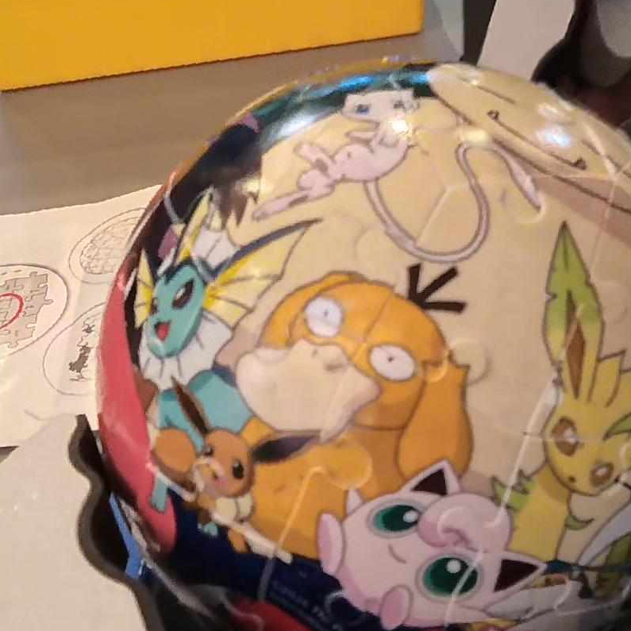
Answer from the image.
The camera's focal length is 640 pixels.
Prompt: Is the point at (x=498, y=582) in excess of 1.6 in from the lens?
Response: yes

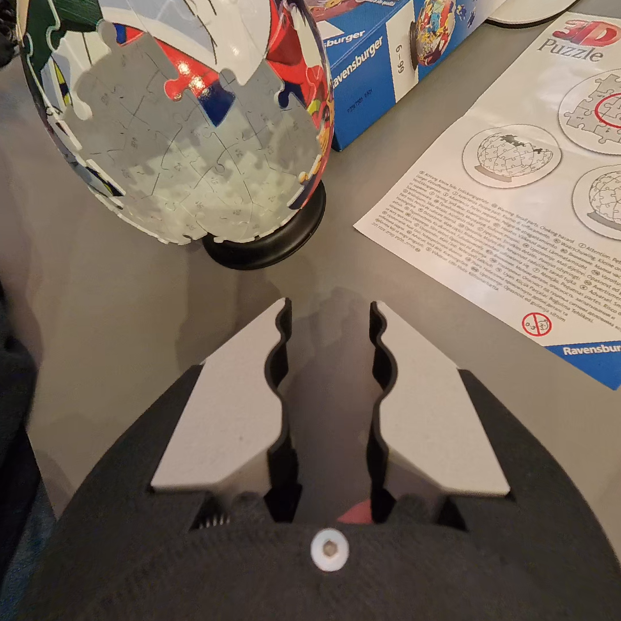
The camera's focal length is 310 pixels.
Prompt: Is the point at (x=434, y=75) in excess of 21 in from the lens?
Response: no

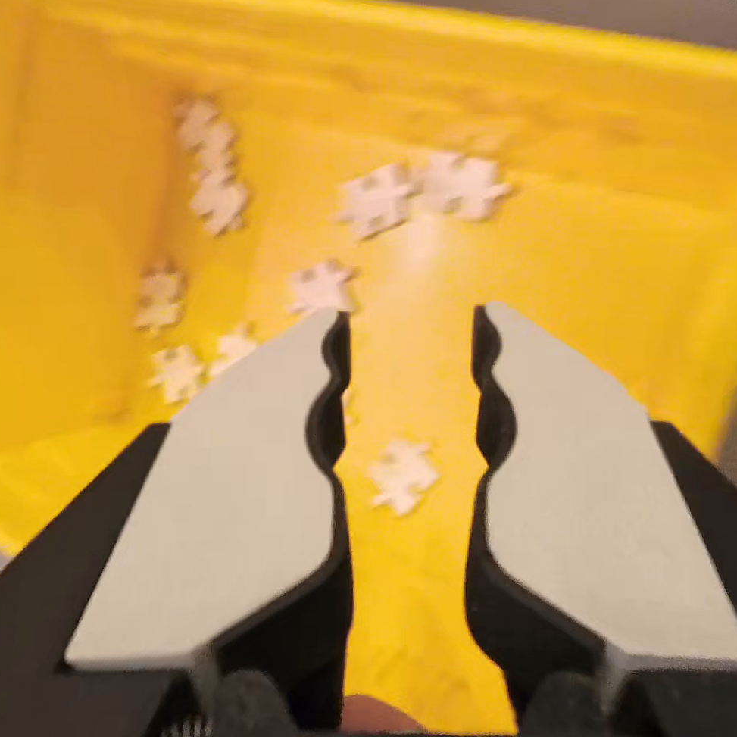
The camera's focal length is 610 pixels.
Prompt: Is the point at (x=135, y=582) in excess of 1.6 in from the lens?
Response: yes

